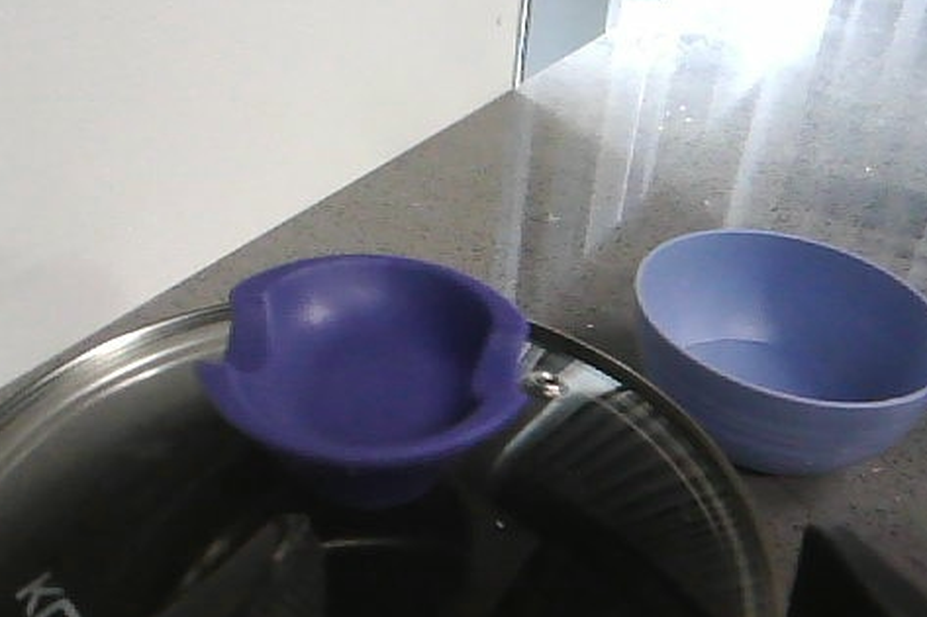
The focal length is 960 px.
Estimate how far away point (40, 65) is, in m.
0.404
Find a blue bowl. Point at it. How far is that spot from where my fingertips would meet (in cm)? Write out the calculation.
Where the fingertips would meet: at (562, 588), depth ≈ 11.6 cm
Blue bowl: at (792, 347), depth ≈ 51.9 cm
Ahead = object depth − fingertip depth = 51.9 − 11.6 = 40.3 cm
Right of the fingertips ≈ 12.2 cm
Down from the fingertips ≈ -1.5 cm
Total distance = √(ahead² + right² + down²) = √(40.3² + 12.2² + (-1.5)²) = 42.1 cm
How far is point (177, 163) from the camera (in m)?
0.491
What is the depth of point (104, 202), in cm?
45.4
